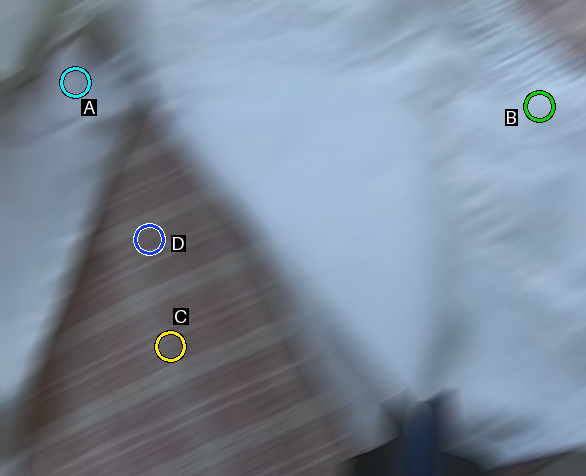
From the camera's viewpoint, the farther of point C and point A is point A.
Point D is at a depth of 24.2 cm.
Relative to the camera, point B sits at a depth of 24.5 cm.
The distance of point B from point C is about 22.8 cm.
